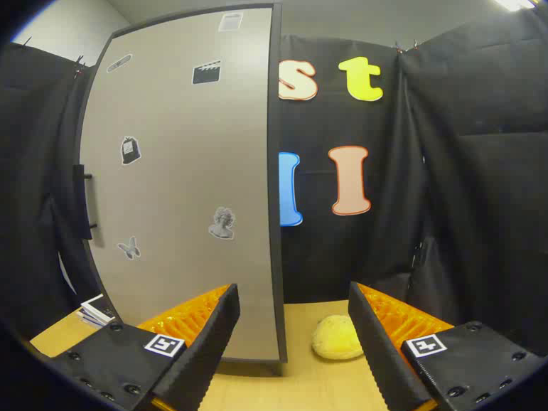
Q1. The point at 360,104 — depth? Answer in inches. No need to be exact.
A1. It's roughly 36 in from the lens.

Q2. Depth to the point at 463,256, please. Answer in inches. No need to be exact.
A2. Roughly 22 in from the viewpoint.

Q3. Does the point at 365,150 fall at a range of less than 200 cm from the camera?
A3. yep

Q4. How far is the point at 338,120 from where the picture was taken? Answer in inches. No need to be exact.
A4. Depth: 37 in.

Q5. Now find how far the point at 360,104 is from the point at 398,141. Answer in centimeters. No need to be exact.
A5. They're about 27 cm apart.

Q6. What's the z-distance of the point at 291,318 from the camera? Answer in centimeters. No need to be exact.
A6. Close to 62 cm.

